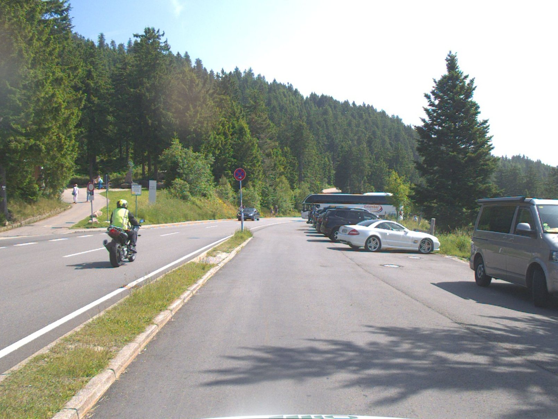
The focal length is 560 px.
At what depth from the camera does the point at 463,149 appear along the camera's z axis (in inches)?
1420

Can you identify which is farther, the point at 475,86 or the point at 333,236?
the point at 475,86

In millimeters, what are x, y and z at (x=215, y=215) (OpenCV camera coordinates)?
(-7819, 773, 69658)

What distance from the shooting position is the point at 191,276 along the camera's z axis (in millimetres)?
11775

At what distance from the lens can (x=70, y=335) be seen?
245 inches

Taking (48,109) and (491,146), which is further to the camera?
(48,109)

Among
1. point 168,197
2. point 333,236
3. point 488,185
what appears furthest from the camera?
point 168,197

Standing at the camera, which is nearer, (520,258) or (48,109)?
(520,258)

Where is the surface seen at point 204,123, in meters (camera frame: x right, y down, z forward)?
(-10.52, -11.60, 79.89)

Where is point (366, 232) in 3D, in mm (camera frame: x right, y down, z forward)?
(3603, 883, 23217)

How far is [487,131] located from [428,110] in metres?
4.09

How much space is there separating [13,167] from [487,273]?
1393 inches

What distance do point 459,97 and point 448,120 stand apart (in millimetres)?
1933

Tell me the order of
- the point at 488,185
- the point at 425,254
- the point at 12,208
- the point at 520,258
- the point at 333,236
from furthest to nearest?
the point at 12,208 > the point at 488,185 > the point at 333,236 > the point at 425,254 > the point at 520,258

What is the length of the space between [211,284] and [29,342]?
5436 millimetres

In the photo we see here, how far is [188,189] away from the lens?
65078 mm

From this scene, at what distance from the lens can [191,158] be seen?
232 ft

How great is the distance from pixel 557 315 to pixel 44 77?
125 feet

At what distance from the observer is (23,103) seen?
3584cm

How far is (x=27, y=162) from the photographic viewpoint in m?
42.2

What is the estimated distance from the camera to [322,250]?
22.2m

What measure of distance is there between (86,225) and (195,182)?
102 feet

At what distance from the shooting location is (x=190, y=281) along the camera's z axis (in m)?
11.0
